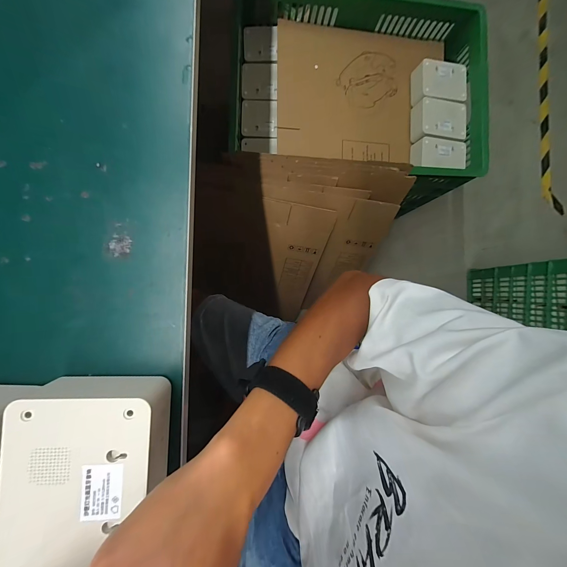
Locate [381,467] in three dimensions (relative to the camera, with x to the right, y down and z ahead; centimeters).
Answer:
(8.7, 16.5, 23.5)

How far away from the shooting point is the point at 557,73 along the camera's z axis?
1.119 m

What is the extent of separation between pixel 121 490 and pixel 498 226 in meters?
1.427

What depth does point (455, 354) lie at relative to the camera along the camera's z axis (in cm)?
17.3

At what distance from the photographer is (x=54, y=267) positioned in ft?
0.822

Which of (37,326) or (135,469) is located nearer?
(135,469)

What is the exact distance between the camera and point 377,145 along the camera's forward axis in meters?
0.732

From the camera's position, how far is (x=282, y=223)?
2.214 feet

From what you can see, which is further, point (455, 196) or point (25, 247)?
point (455, 196)

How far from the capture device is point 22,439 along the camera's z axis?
194 mm

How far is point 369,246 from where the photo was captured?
75.1cm

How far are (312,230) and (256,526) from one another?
62.3cm

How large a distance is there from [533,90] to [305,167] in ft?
4.076

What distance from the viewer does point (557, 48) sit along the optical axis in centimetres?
111.5

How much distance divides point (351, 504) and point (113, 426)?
240 millimetres

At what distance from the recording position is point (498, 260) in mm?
1073

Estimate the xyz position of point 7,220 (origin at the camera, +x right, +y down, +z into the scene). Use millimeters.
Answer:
(-254, -58, 242)

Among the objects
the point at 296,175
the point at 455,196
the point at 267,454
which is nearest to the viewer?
the point at 267,454

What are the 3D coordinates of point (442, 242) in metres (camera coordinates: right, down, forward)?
(0.644, -0.166, 1.064)

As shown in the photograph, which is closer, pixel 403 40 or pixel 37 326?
pixel 37 326

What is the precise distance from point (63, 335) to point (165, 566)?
0.686 ft

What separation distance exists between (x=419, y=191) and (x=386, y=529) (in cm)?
82.8

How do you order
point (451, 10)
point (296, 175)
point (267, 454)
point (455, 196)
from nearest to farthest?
point (267, 454), point (296, 175), point (451, 10), point (455, 196)
